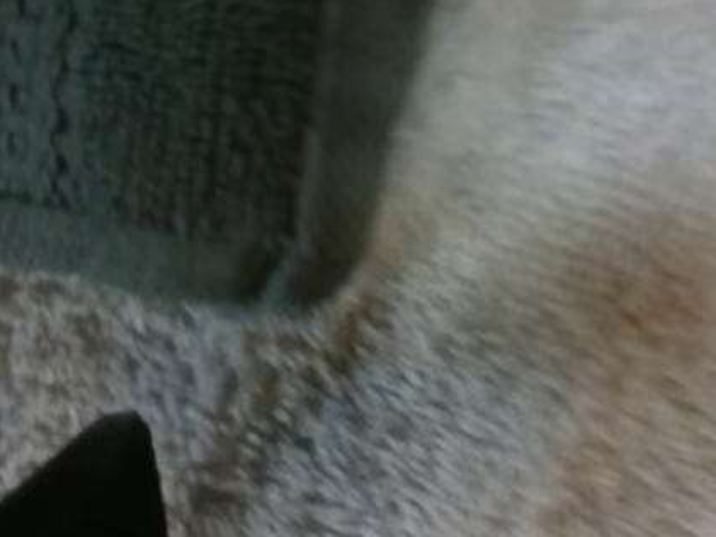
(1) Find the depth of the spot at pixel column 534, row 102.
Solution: 12.5 cm
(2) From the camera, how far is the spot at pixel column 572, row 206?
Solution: 12.8 cm
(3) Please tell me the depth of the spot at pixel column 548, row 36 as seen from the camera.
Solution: 12.3 cm
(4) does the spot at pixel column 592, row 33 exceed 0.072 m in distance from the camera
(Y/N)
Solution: Y
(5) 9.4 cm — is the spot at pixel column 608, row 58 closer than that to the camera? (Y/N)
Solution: N
